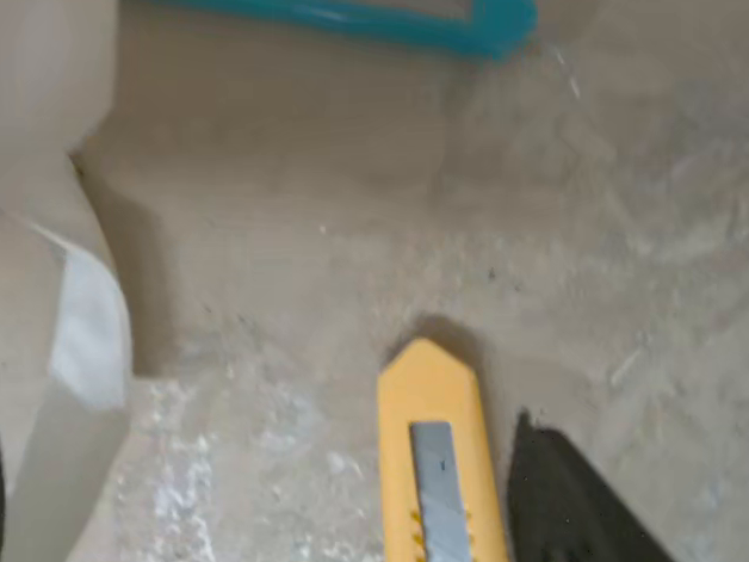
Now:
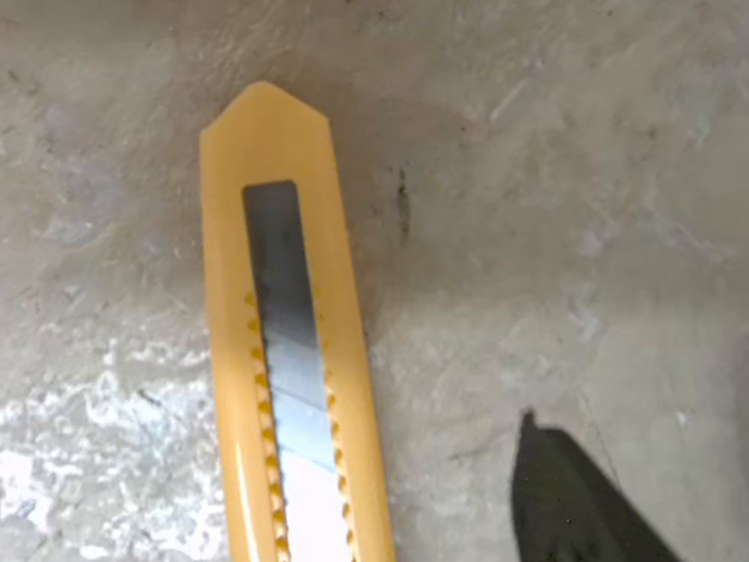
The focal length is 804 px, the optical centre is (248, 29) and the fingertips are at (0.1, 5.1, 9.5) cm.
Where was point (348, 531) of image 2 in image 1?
out of view
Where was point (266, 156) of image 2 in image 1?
[427, 398]
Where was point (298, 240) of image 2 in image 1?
[452, 470]
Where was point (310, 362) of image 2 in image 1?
out of view
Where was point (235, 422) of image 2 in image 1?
out of view
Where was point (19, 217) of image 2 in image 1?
[242, 428]
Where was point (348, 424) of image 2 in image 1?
out of view
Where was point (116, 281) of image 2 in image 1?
[312, 487]
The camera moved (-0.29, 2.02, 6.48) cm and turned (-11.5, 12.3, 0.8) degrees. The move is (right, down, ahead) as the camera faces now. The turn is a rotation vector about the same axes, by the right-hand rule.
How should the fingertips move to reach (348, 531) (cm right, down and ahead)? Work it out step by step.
Same point in image 1: out of view, so can't triangulate
Estimated depth ≈ 13.5 cm
Right of the camera ≈ 1.7 cm
Down from the camera ≈ 7.9 cm
From the fingertips = (right, down, depth) - fingertips = (1.7, 7.9, 13.5) - (0.1, 5.1, 9.5) = (1.6, 2.8, 4.0) cm
Is that point where the fingertips would close? no
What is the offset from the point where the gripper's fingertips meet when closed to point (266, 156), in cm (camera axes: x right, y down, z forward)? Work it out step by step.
Same point in image 1: (427, 398)
Lens distortion: small, but non-square pixels can throw off triangulation
Estimated depth ≈ 14.3 cm
Right of the camera ≈ 0.3 cm
Down from the camera ≈ 2.1 cm
From the fingertips = (right, down, depth) - fingertips = (0.3, 2.1, 14.3) - (0.1, 5.1, 9.5) = (0.2, -3.0, 4.8) cm
Is that point where the fingertips would close? no
